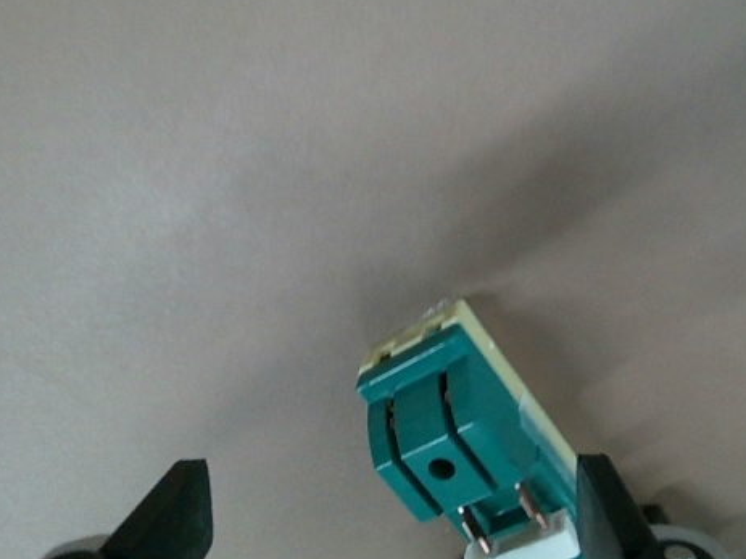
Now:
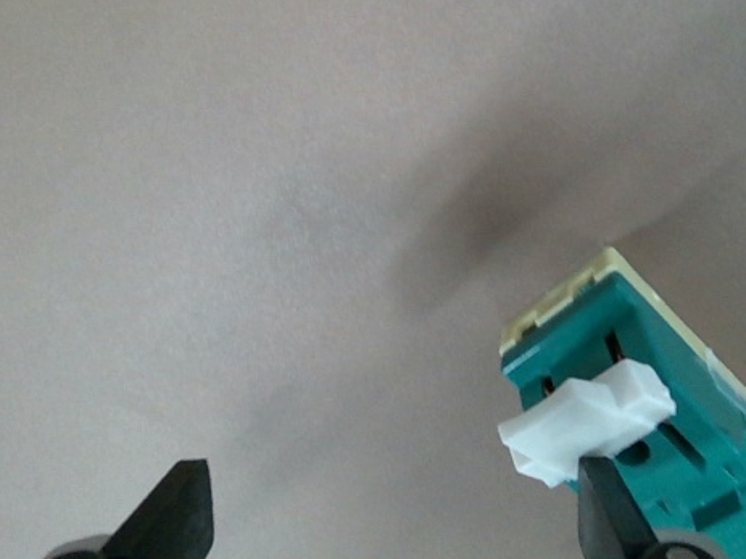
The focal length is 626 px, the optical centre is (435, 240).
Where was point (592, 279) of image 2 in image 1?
[439, 326]
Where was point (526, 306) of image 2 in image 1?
[387, 336]
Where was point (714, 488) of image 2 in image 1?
[505, 504]
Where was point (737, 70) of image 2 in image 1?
[576, 180]
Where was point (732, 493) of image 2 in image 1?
[519, 509]
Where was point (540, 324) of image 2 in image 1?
[393, 354]
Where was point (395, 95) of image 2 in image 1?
[302, 147]
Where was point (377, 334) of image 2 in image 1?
[262, 338]
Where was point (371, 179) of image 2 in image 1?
[273, 211]
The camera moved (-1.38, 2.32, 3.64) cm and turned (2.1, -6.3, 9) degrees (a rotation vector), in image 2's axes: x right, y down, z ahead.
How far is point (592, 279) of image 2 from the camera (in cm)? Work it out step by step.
In image 1: (439, 326)
Lens distortion: small
With the camera's turn undone = (439, 326) rotated by (-2.1, 6.3, -9) degrees = (524, 343)
Parallax in x = 524 − 592 = -68 px
Pixels from centre = 524 − 435 = 89 px
Depth = (focal length × move right − pixels from centre × move ahead) ÷ parallax = (626 × (-1.38) − 89 × 3.64) ÷ (-68) = (-863.88 − 323.96) ÷ (-68) = -1187.84 ÷ (-68) = 17.5 cm
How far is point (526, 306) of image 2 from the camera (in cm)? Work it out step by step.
In image 1: (387, 336)
Lens distortion: small
With the camera's turn undone = (387, 336) rotated by (-2.1, 6.3, -9) degrees = (473, 360)
Parallax in y = 360 − 306 = 54 px
Pixels from centre = 360 − 240 = 120 px
Depth = (focal length × move down − pixels from centre × move ahead) ÷ parallax = (626 × 2.32 − 120 × 3.64) ÷ 54 = (1452.32 − 436.8) ÷ 54 = 1015.52 ÷ 54 = 18.8 cm
